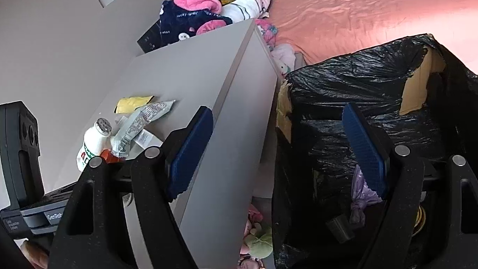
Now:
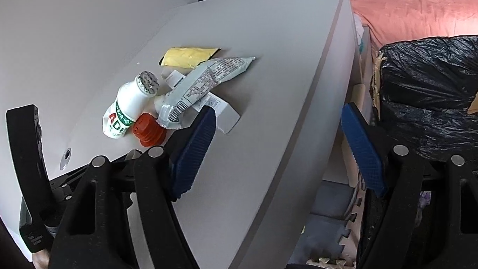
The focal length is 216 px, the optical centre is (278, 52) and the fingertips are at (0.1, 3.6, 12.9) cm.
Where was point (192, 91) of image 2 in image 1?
[131, 129]
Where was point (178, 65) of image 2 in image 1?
[126, 112]
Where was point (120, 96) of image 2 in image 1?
[86, 139]
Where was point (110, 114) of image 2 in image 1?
[81, 154]
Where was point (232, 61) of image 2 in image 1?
[158, 105]
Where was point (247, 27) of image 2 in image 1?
[175, 76]
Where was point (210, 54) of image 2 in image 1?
[146, 101]
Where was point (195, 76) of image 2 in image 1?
[132, 118]
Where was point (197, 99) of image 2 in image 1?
[136, 134]
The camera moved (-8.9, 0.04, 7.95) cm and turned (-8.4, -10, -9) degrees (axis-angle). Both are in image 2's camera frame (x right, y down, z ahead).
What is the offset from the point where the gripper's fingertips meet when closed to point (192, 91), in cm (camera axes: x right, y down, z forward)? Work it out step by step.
In image 1: (131, 129)
Lens distortion: too large to triangulate
Depth by eye ≈ 21.4 cm
Right of the camera ≈ -9.1 cm
Down from the camera ≈ 4.1 cm
Offset = (right, down, depth) - fingertips = (-9.1, 4.1, 21.4) - (0.1, 3.6, 12.9) = (-9.2, 0.5, 8.5) cm
Between the fingers? no
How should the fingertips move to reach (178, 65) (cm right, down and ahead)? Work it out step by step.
In image 1: (126, 112)
Lens distortion: too large to triangulate
Depth by eye ≈ 33.6 cm
Right of the camera ≈ -16.9 cm
Down from the camera ≈ 2.2 cm
Offset = (right, down, depth) - fingertips = (-16.9, 2.2, 33.6) - (0.1, 3.6, 12.9) = (-17.0, -1.4, 20.7) cm
Between the fingers? no
